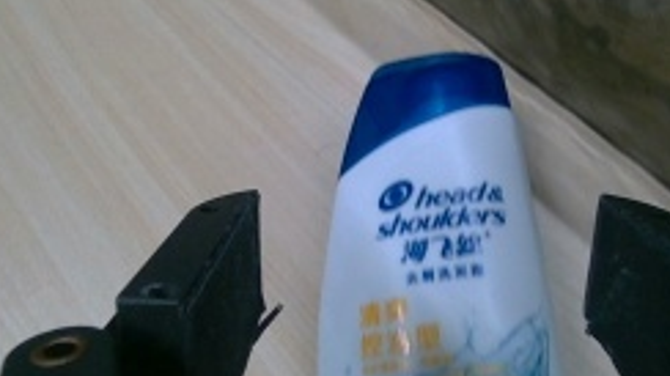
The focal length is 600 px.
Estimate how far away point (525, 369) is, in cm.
13.3
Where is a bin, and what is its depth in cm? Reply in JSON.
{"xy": [638, 12], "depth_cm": 15.1}
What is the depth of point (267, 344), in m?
0.175
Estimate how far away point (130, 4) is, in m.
0.243
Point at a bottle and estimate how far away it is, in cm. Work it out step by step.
Pixel: (437, 177)
Endpoints: (322, 285), (545, 285)
Size in pixels = 545 - 322 = 223 px
Actual size ≈ 5.6 cm
Distance = focal length · actual size / size in pixels = 600 · 5.6 / 223 = 15.1 cm
